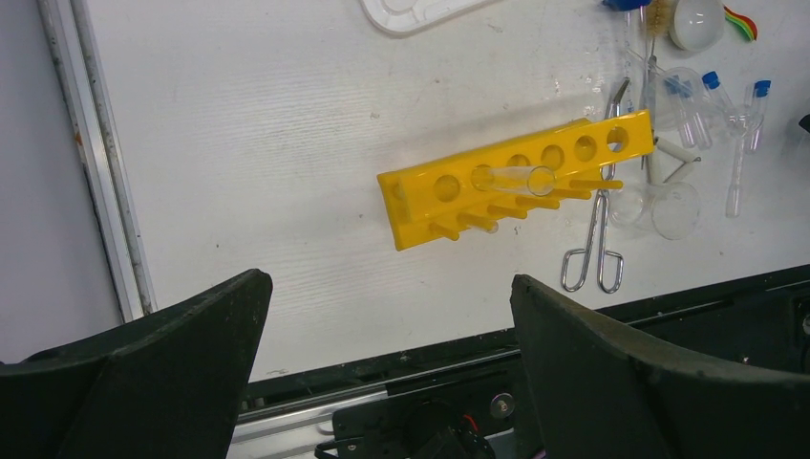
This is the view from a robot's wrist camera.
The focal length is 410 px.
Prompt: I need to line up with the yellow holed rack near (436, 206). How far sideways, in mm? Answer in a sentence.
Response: The lateral offset of the yellow holed rack near (436, 206) from the gripper fingertips is 31 millimetres right.

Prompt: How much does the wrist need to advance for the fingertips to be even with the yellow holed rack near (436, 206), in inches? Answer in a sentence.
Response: Moving straight along its axis, the tool tip reaches the level of the yellow holed rack near (436, 206) after 5.8 inches.

